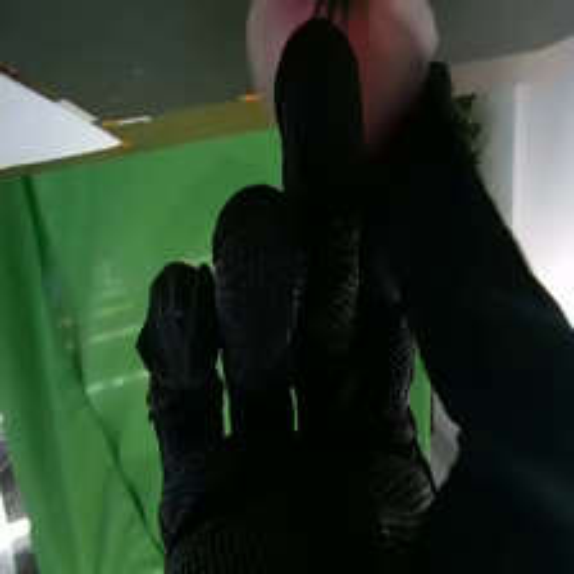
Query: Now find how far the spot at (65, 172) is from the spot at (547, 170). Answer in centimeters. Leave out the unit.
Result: 273.9
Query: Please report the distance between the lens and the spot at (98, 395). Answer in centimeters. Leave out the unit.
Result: 114.5
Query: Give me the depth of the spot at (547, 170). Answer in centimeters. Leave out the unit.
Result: 195.5
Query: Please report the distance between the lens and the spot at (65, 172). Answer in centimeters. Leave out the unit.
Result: 105.5
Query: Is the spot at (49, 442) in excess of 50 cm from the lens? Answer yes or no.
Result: Yes.
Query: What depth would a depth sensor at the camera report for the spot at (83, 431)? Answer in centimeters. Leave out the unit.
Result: 115.1
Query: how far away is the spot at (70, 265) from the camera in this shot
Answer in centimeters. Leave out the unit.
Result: 107.9
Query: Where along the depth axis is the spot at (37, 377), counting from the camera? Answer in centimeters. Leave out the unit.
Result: 108.8
